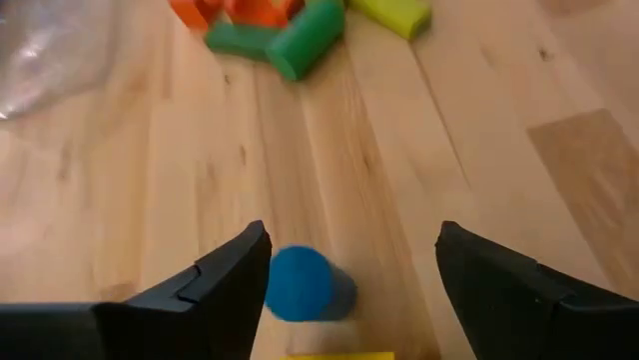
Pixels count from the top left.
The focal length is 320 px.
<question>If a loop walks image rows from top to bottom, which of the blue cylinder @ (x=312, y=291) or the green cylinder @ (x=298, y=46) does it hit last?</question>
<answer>the blue cylinder</answer>
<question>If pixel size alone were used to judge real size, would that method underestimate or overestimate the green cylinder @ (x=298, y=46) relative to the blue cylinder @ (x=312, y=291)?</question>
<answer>underestimate</answer>
